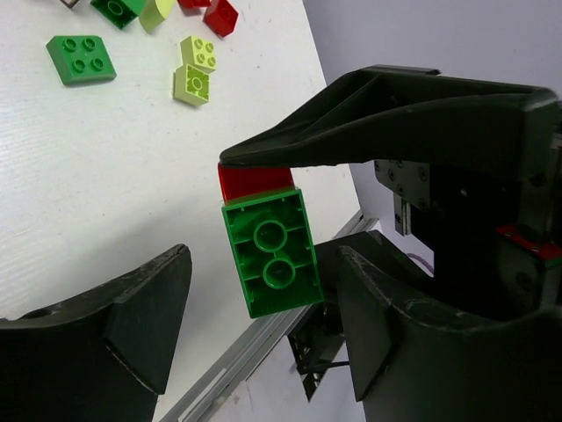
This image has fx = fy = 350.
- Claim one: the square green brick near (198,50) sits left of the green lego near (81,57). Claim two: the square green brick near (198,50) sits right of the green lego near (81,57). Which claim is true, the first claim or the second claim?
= the second claim
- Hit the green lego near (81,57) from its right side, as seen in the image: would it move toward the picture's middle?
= no
